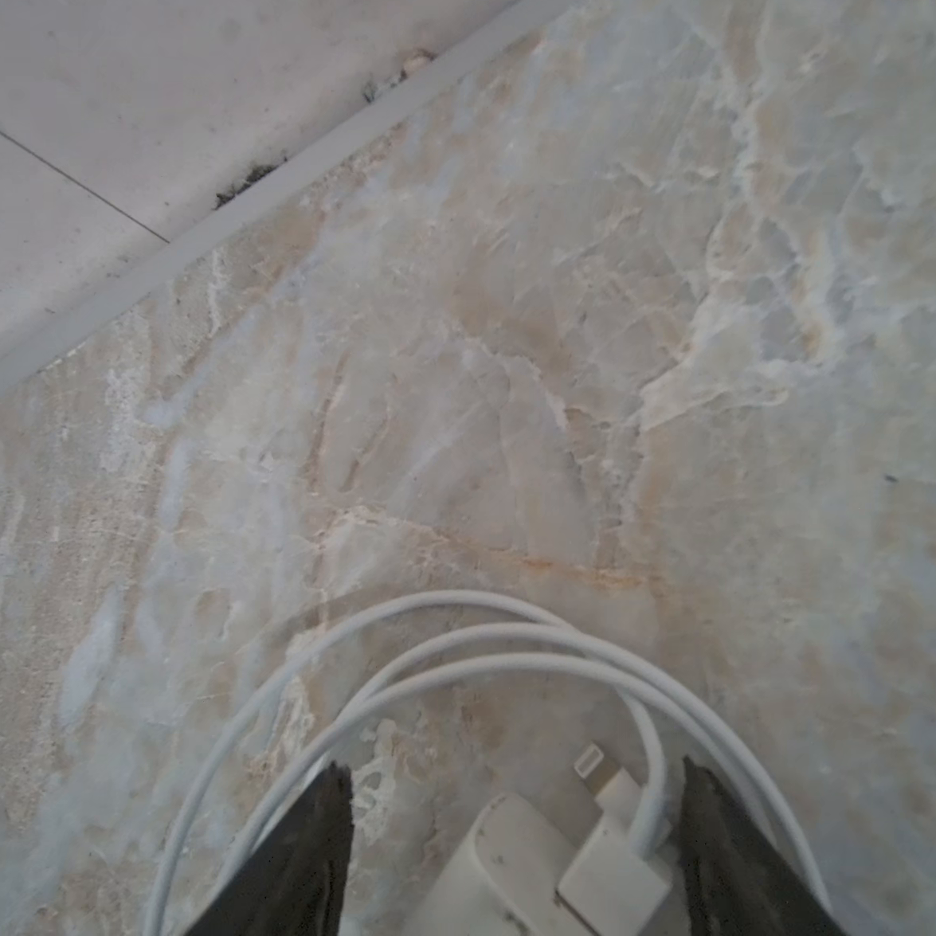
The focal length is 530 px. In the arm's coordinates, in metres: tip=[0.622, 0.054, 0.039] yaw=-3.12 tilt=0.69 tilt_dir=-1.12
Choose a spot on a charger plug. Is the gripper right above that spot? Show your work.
Charger plug: pixel (513, 875)
Spot straight below the gripper: (529, 774)
Offset right in the picture ≈ 0.004 m
Offset up in the picture ≈ -0.008 m
Picture right, in the arm's axes = (cos(yaw), sin(yaw)) = (cos(-3.12), sin(-3.12)) = (-1.000, -0.022)
Picture up, in the arm's axes = (-sin(yaw), cos(yaw)) = (0.022, -1.000)
Move = offset right × picture right + offset up × picture up = 0.004 × (-1.000, -0.022) + (-0.008) × (0.022, -1.000) = (-0.004, 0.008) m
New position = tip + move = (0.622, 0.054) + (-0.004, 0.008) = (0.618, 0.062) m
Length of the move = √((-0.004)² + 0.008²) = 0.009 m
Lined up (within 0.02 m)? 0.009 < 0.02, so yes
